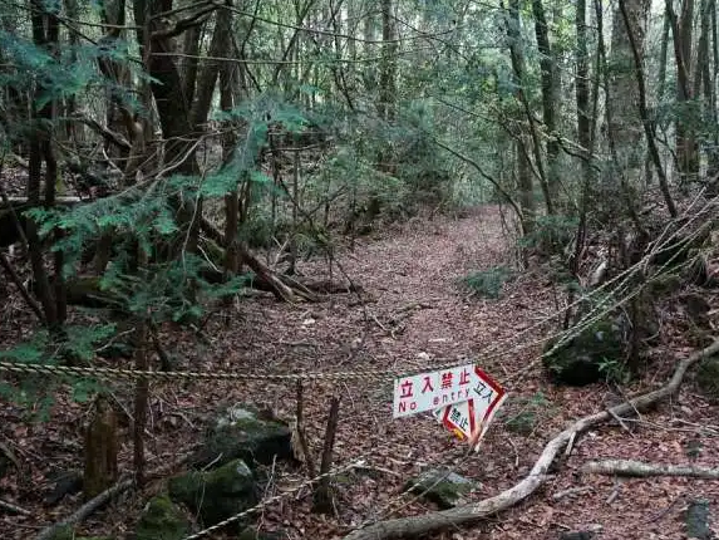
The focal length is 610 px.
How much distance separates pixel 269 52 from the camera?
9.17 meters

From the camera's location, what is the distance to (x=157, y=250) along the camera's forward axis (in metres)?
6.28

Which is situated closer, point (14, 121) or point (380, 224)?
point (14, 121)

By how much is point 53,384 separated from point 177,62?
174 inches

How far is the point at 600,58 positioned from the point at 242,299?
5761mm

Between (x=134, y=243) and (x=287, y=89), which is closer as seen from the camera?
(x=287, y=89)

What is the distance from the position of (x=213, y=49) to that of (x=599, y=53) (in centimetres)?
449

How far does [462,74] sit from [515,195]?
3719 mm

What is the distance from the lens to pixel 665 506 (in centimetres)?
405

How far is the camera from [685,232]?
23.5 ft

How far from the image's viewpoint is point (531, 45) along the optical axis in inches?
278

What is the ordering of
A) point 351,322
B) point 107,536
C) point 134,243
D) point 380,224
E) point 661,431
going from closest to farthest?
point 107,536
point 661,431
point 134,243
point 351,322
point 380,224

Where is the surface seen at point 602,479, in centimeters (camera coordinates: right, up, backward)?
(179, -153, -449)

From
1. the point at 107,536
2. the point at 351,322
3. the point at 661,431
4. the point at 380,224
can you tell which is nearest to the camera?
the point at 107,536

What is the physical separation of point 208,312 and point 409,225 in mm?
11685

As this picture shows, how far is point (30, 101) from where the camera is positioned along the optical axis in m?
3.88

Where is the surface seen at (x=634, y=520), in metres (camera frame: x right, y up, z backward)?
(1.79, -1.63, -3.99)

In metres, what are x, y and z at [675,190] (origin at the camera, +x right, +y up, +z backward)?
(4.51, 1.14, -8.66)

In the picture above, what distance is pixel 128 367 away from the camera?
6172mm

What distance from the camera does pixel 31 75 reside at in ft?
11.7

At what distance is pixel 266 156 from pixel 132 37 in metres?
2.06

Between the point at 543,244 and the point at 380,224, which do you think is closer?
the point at 543,244

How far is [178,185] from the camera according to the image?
3832mm
